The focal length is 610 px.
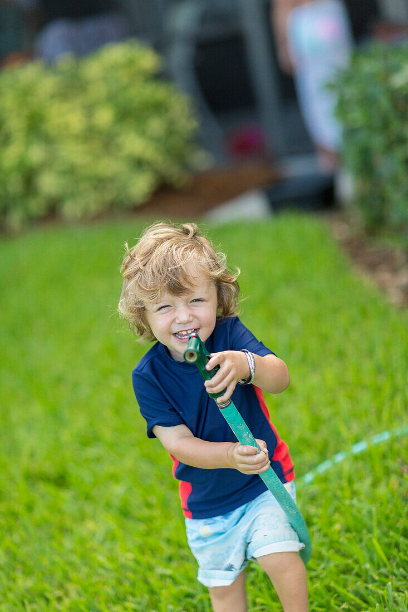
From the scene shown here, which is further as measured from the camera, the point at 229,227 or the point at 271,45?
the point at 271,45

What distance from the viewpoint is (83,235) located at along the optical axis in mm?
6668

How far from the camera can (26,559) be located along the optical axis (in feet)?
7.11

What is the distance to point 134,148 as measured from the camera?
7.66 meters

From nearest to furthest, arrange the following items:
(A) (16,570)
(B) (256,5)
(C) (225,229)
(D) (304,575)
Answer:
1. (D) (304,575)
2. (A) (16,570)
3. (C) (225,229)
4. (B) (256,5)

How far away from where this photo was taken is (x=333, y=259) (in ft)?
14.1

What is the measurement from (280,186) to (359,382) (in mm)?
4207

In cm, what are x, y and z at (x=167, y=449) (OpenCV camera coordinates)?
(-8, 31, 132)

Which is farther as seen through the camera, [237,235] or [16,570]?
[237,235]

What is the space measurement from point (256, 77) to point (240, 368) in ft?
26.5

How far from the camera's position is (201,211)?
737 centimetres

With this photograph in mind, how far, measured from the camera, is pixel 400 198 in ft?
11.5

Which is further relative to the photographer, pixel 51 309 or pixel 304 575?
pixel 51 309

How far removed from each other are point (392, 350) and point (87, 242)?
4.13 m

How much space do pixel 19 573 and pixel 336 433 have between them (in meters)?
1.26

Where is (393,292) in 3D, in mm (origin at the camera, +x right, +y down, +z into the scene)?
(1133, -82, 3623)

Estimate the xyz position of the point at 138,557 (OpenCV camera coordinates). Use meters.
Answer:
(-0.21, 0.83, 1.99)

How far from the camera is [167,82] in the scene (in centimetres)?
887

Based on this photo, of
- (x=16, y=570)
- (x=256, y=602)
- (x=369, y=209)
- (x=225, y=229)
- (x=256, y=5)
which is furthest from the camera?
(x=256, y=5)

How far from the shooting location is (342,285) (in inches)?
148

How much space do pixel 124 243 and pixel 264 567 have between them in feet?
2.59

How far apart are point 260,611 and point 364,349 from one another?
58.4 inches

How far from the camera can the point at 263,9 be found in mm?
8047
